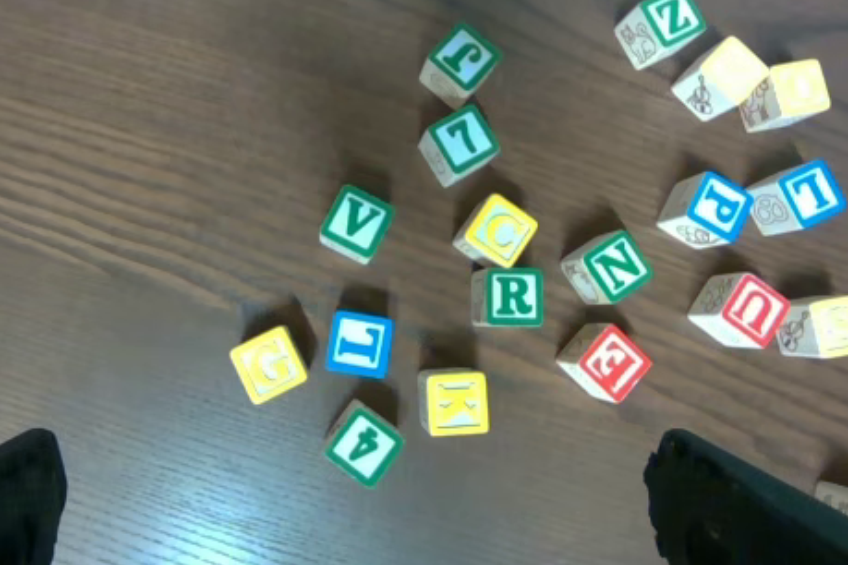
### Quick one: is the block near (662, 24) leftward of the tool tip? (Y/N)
N

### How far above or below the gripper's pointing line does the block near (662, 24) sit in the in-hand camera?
Nudge it 0.041 metres up.

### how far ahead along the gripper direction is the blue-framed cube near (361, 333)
0.185 metres in the pointing direction.

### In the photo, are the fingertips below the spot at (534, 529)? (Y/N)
N.

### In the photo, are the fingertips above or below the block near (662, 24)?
In the photo, the fingertips are below the block near (662, 24).

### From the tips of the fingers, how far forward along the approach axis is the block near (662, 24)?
Estimated 0.285 metres.

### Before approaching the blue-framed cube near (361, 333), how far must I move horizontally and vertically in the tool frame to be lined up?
Go 0.005 metres right and 0.097 metres down.

